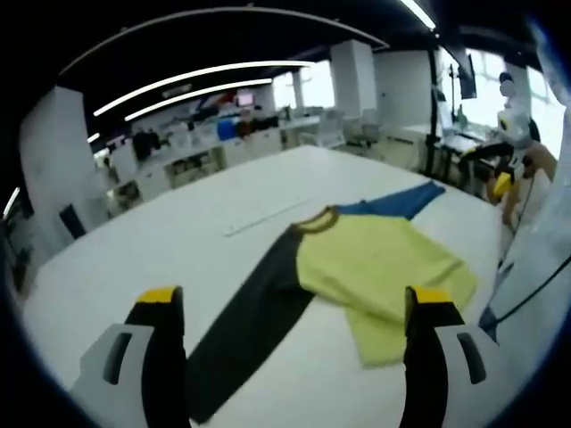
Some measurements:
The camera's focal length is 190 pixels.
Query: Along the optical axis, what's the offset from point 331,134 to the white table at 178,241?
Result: Just about -72.3 inches.
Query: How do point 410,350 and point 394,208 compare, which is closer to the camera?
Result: Point 410,350 is the nearer one.
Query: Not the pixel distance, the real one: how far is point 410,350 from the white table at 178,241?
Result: Roughly 22.6 inches.
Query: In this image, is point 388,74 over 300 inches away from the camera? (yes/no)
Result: No.
